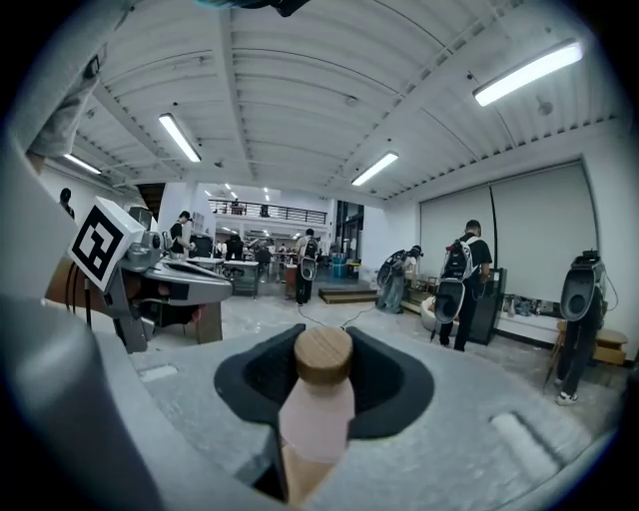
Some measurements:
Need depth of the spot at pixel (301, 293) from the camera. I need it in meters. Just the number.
3.30
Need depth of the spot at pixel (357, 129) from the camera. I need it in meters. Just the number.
1.90
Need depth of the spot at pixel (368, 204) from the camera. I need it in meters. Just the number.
4.55
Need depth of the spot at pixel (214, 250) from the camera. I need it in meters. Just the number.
3.33
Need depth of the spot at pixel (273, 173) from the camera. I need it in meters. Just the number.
3.41
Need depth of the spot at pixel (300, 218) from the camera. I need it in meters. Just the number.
6.23
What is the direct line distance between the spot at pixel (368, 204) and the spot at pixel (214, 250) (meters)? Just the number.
4.64
